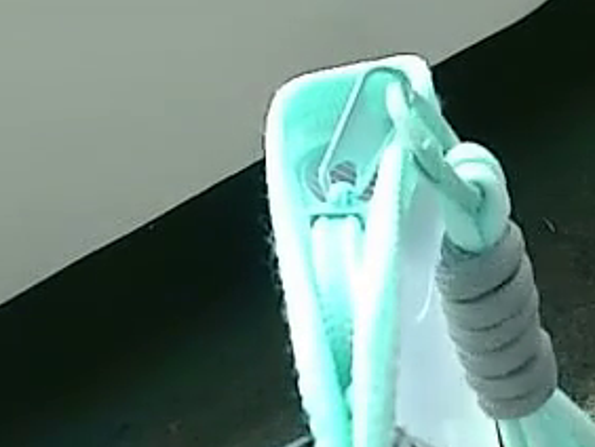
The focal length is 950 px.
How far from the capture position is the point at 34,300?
22.17 inches

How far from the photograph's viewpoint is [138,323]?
20.21 inches

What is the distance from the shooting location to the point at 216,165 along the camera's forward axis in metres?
0.539

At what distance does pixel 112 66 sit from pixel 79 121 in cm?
3.3

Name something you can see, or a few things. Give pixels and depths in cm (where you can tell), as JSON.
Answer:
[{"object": "grey bead", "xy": [496, 321]}, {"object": "pouch", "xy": [340, 235], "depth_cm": 14.0}, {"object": "white wall", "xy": [79, 24], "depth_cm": 48.4}]

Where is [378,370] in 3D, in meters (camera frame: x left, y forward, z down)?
(-0.011, 0.127, 0.020)

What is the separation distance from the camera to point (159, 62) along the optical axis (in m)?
0.504

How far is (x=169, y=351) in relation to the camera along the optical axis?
19.12 inches

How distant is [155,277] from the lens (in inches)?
21.23

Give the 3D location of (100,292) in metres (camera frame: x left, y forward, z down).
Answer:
(0.108, 0.549, 0.039)

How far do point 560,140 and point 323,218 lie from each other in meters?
0.381

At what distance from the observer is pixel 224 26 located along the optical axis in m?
0.504

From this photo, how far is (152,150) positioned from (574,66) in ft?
0.786

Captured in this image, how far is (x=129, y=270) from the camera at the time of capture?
21.84 inches
